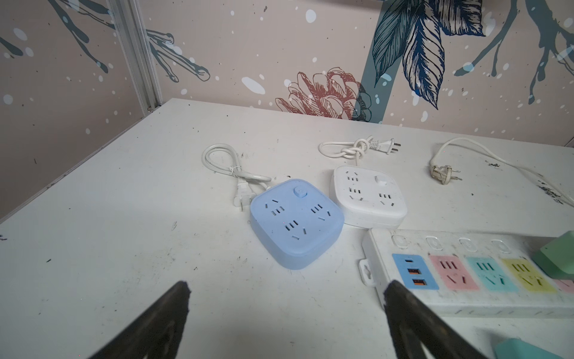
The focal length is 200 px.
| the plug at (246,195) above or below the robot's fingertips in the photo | above |
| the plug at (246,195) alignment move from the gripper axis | 0.051 meters to the left; 0.059 meters down |
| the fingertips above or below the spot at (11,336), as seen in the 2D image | above |
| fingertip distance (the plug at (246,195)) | 0.192 meters |
